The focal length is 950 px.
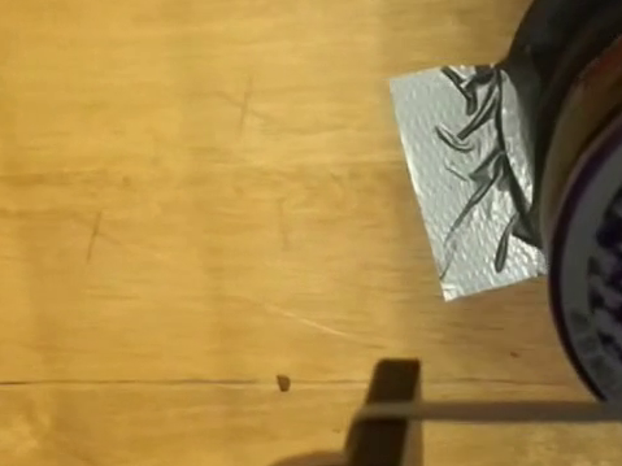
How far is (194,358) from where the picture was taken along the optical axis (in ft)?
1.090

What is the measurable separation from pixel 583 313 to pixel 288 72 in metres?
0.166

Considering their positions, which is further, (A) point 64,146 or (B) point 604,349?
(A) point 64,146

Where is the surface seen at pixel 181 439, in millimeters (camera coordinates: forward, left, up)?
(345, 44, -72)

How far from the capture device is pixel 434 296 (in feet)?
0.985

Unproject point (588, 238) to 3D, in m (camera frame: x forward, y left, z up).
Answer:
(0.139, -0.042, -0.001)

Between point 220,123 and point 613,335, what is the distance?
18.1 centimetres

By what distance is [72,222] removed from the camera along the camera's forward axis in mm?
327

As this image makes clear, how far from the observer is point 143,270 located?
0.326 metres

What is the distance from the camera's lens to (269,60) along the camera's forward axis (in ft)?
0.953

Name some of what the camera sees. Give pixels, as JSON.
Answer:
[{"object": "thin pale rubber band", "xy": [507, 413]}]

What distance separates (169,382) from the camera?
0.338m

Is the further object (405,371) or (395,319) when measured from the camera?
(395,319)

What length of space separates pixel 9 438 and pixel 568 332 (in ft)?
0.882

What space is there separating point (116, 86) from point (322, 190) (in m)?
0.069

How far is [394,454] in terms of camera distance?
127 mm

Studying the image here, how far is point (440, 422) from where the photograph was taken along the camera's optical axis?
0.316m

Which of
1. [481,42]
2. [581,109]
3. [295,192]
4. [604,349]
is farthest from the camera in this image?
[295,192]
